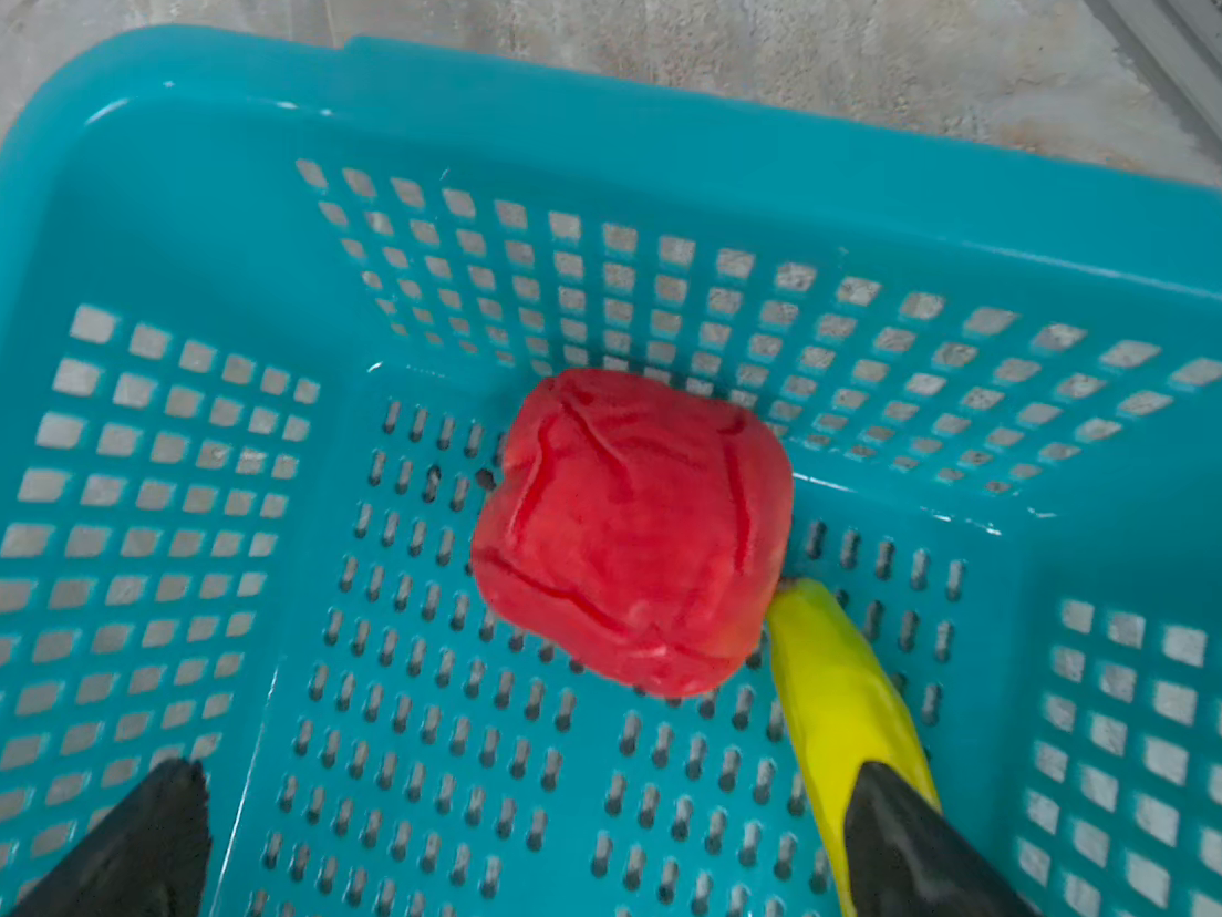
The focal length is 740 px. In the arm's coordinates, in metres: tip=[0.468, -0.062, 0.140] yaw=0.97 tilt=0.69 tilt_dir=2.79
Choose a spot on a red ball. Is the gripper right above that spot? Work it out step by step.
Red ball: at (628, 547)
Spot straight below the gripper: (587, 686)
Gap right in the picture ≈ 0.010 m
Gap up in the picture ≈ 0.028 m
Picture right, in the arm's axes = (cos(yaw), sin(yaw)) = (cos(0.97), sin(0.97)) = (0.565, 0.825)
Picture up, in the arm's axes = (-sin(yaw), cos(yaw)) = (-0.825, 0.565)
Move = gap right × picture right + gap up × picture up = 0.010 × (0.565, 0.825) + 0.028 × (-0.825, 0.565) = (-0.017, 0.024) m
New position = tip + move = (0.468, -0.062) + (-0.017, 0.024) = (0.451, -0.038) m
Length of the move = √((-0.017)² + 0.024²) = 0.029 m
Lined up (within 0.02 m)? 0.029 ≥ 0.02, so no
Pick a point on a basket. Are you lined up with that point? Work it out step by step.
Basket: at (1211, 483)
Spot straight below the gripper: (587, 686)
Gap right in the picture ≈ 0.117 m
Gap up in the picture ≈ 0.039 m
Picture right, in the arm's axes = (cos(yaw), sin(yaw)) = (cos(0.97), sin(0.97)) = (0.565, 0.825)
Picture up, in the arm's axes = (-sin(yaw), cos(yaw)) = (-0.825, 0.565)
Move = gap right × picture right + gap up × picture up = 0.117 × (0.565, 0.825) + 0.039 × (-0.825, 0.565) = (0.034, 0.119) m
New position = tip + move = (0.468, -0.062) + (0.034, 0.119) = (0.502, 0.057) m
Length of the move = √(0.034² + 0.119²) = 0.124 m
Lined up (within 0.02 m)? 0.124 ≥ 0.02, so no
